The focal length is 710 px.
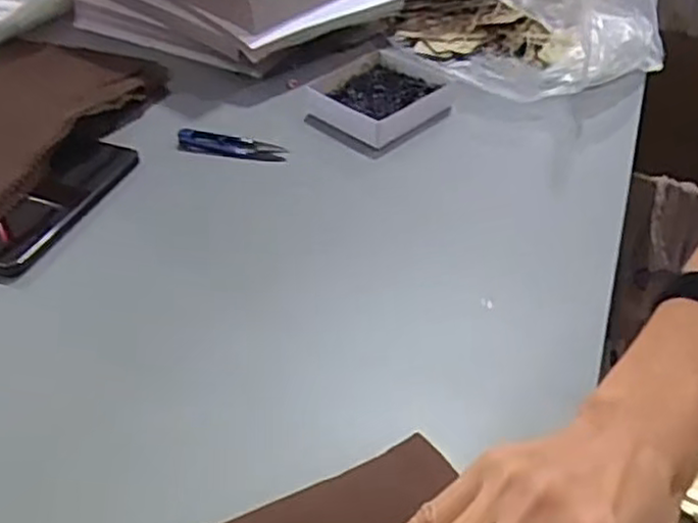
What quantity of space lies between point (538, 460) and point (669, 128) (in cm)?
99.1

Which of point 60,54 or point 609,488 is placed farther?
point 60,54

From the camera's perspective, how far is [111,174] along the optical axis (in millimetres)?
608

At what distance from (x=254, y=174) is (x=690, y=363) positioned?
38.7cm

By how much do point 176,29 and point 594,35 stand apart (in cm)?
42.3

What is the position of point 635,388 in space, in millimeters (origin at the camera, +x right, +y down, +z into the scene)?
(140, 62, 349)

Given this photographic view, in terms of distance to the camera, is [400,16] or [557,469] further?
[400,16]

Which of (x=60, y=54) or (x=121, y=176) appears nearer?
(x=121, y=176)

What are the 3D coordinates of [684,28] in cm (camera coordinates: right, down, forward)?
(51.5, -35.8, 109.2)

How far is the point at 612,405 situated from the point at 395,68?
1.487ft

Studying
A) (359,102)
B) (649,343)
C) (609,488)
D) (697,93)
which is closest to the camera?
(609,488)

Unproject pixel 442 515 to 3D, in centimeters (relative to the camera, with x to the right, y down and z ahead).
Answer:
(4.0, 11.0, 30.8)

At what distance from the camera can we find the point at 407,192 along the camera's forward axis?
623 mm

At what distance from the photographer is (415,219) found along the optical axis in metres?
0.63

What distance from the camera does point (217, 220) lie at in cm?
60.8

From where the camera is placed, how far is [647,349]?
1.190 ft

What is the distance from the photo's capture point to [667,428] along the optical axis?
329mm

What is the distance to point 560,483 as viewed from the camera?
28.6 centimetres

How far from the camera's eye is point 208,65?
754 millimetres

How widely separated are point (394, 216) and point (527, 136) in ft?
0.47

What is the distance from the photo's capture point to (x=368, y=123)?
0.62 m

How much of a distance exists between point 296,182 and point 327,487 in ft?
1.02

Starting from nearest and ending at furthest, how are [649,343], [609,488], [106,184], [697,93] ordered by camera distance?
[609,488], [649,343], [106,184], [697,93]
